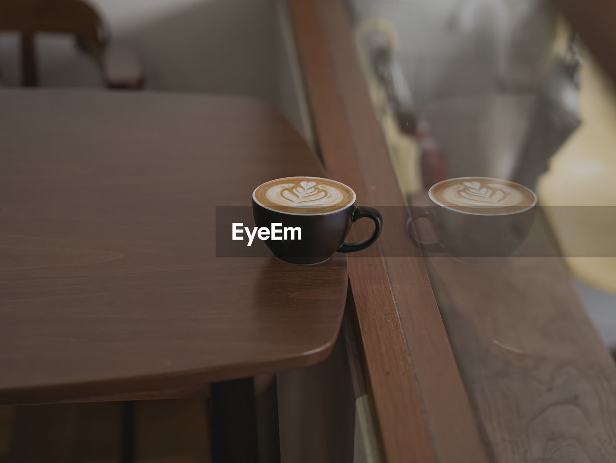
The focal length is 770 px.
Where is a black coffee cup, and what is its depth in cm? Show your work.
Position in the image: (315, 231)
Endpoints: (257, 225), (382, 228)
Size in the image = √((382 - 257)² + (228 - 225)²) = 125 px
Real size ≈ 11.7 cm
Depth = focal length × real size / size in the image = 770 × 11.7 / 125 = 72.1 cm
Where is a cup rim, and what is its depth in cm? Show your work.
Position in the image: (305, 214)
Endpoints: (252, 195), (356, 197)
Size in the image = √((356 - 252)² + (197 - 195)²) = 104 px
Real size ≈ 10.0 cm
Depth = focal length × real size / size in the image = 770 × 10.0 / 104 = 74.0 cm
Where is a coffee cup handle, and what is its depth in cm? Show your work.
Position in the image: (371, 237)
Endpoints: (352, 251), (375, 209)
Size in the image = √((375 - 352)² + (251 - 209)²) = 48 px
Real size ≈ 4.7 cm
Depth = focal length × real size / size in the image = 770 × 4.7 / 48 = 75.4 cm
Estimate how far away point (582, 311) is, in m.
0.615
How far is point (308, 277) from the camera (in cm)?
72.0
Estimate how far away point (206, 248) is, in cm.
75.8
